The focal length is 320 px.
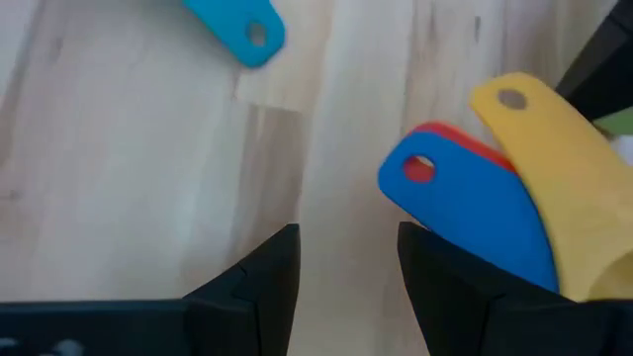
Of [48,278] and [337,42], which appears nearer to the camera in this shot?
[48,278]

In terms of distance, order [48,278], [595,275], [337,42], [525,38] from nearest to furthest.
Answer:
[595,275] → [48,278] → [337,42] → [525,38]

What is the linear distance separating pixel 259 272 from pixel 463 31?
188 mm

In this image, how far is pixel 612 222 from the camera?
89mm

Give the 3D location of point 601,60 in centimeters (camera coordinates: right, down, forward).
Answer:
(9.4, -4.0, 10.5)

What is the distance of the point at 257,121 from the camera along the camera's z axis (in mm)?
157

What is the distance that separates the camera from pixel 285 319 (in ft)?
0.263

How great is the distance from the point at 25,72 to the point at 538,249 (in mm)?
216

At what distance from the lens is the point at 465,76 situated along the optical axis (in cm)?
18.1

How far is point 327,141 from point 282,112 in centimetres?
2.7

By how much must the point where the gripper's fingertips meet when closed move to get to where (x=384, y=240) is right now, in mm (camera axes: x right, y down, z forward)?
(22, 10, 47)

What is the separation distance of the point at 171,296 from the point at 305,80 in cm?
11.9

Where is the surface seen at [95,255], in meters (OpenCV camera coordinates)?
(-0.095, 0.031, 0.134)

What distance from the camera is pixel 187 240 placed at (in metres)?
0.142

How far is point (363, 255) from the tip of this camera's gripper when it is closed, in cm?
4.8

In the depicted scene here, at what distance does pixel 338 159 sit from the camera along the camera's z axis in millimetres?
160

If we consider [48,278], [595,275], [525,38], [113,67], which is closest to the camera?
[595,275]

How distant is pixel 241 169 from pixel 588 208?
0.130m

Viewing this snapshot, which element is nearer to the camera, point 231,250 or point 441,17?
point 231,250

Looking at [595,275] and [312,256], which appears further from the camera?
[312,256]

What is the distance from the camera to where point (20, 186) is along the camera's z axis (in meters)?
0.135

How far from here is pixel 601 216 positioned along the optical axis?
0.090 metres

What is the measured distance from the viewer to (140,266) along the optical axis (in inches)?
5.37

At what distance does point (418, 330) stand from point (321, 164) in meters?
0.091

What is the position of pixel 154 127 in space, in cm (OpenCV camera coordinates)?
(-7.7, -2.5, 14.9)

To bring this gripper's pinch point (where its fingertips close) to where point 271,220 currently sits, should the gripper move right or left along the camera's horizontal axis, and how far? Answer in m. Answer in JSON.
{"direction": "left", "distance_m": 0.032}

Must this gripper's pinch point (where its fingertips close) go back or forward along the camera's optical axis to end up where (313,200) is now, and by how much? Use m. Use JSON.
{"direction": "forward", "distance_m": 0.045}
